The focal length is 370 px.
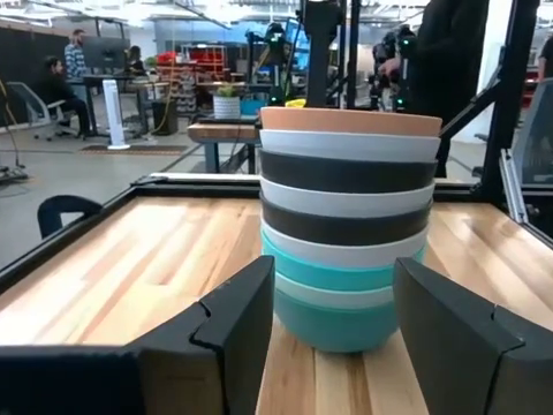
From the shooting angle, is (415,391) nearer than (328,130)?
No

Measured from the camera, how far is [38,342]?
372 millimetres

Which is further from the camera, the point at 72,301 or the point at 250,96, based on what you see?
the point at 250,96

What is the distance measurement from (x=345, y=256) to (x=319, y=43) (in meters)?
0.60

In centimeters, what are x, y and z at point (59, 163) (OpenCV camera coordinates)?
(-267.6, -55.0, 482.1)

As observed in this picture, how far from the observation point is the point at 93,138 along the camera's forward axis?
625.6 centimetres

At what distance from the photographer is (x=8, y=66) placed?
494.0 centimetres

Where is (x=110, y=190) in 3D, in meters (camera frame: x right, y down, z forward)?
(-1.633, -0.165, 3.815)

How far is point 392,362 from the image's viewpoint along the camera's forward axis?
32.8cm

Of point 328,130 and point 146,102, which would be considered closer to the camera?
point 328,130

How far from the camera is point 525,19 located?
0.61 metres

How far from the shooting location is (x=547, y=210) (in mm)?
721

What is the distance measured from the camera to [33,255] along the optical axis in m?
0.52

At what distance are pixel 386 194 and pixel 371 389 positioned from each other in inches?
6.63

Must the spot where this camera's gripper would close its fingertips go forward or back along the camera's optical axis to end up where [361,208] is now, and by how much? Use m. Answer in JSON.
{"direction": "forward", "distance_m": 0.139}

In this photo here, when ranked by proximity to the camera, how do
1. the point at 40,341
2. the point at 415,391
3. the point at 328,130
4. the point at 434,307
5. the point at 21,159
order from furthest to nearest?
the point at 21,159 → the point at 40,341 → the point at 415,391 → the point at 328,130 → the point at 434,307

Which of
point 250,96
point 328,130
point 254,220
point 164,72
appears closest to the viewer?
point 328,130

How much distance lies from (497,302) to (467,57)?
142.7 centimetres

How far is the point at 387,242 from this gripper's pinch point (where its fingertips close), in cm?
16.1

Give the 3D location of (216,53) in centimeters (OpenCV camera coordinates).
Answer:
(-83.2, -214.6, 528.9)

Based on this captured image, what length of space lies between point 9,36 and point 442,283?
246.06 inches

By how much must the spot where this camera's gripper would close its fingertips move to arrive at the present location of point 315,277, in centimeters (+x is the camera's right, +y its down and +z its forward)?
(0.9, 3.0, 16.0)

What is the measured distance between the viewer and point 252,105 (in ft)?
7.67

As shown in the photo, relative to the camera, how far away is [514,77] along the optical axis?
64.4 cm

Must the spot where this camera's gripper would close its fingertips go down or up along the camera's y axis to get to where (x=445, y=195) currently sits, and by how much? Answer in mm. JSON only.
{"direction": "up", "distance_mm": 45}

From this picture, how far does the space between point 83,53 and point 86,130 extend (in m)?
1.25

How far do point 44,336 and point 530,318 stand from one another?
1.647 ft
